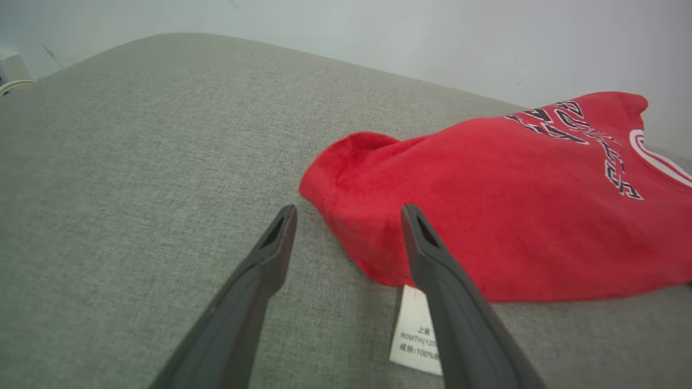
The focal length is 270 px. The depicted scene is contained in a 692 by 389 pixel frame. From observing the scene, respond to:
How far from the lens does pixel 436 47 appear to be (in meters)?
0.48

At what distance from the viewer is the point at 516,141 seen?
173mm

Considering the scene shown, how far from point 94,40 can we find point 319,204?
725 mm

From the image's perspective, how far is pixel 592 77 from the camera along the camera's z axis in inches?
18.69

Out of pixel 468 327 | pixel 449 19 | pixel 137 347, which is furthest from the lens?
pixel 449 19

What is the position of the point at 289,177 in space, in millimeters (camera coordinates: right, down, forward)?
(-34, -17, 159)

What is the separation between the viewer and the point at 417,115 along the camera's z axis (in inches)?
9.49

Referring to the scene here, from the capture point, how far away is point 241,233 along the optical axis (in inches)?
5.15

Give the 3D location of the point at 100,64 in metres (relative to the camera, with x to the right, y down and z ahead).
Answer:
(-0.231, -0.134, 0.233)

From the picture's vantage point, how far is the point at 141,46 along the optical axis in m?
0.28

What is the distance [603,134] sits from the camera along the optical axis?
9.84 inches

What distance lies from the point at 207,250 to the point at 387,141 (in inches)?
4.65

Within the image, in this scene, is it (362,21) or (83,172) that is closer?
(83,172)

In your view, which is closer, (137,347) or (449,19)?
(137,347)

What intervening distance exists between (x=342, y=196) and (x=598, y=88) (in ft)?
2.13

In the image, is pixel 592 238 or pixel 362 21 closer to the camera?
pixel 592 238

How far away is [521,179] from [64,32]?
85.3cm

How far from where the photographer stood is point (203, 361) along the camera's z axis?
0.05 m

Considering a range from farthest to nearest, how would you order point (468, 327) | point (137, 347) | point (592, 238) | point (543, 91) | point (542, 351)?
point (543, 91) → point (592, 238) → point (542, 351) → point (137, 347) → point (468, 327)

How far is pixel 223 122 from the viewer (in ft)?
0.60

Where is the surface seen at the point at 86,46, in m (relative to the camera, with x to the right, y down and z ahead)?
(-0.554, -0.341, 0.519)

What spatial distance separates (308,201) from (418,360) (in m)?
0.10

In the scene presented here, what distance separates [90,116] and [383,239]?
0.21 metres
